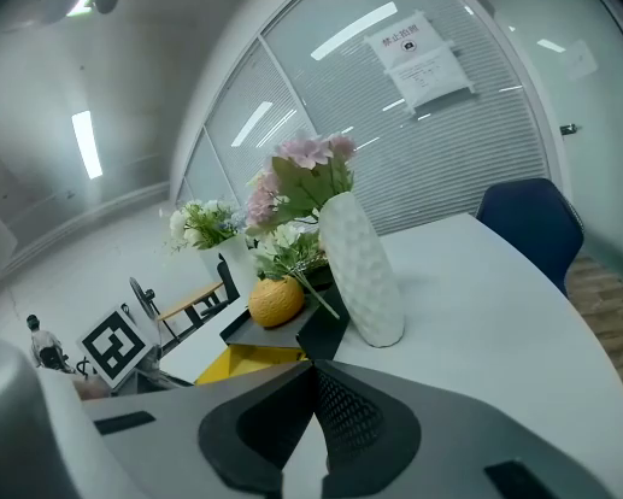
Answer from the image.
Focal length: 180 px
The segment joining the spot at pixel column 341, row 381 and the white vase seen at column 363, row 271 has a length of 135 millimetres.
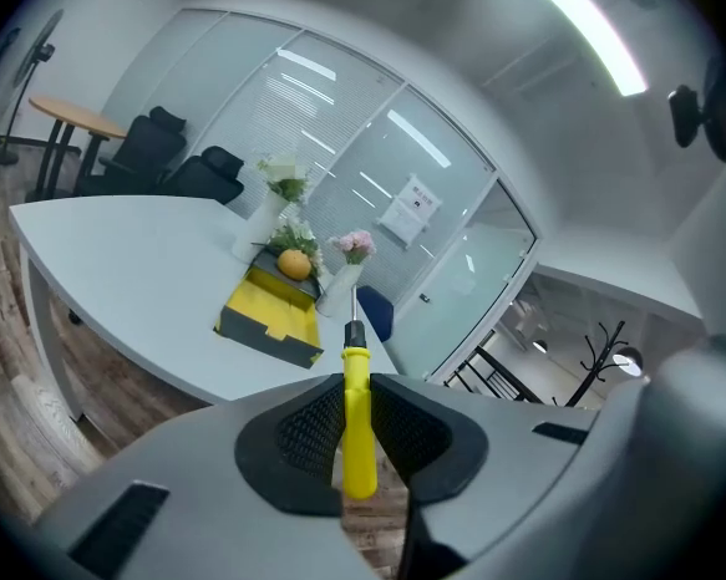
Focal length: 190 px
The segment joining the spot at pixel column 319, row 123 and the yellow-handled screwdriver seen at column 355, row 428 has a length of 1703 millimetres.
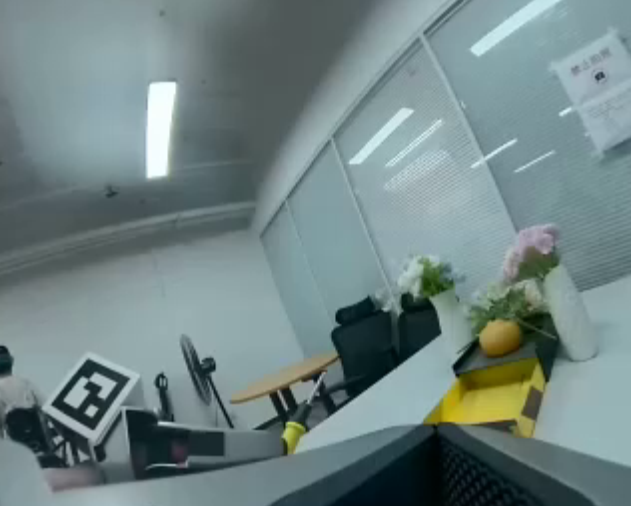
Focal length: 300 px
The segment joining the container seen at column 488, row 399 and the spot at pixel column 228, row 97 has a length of 3753 millimetres.
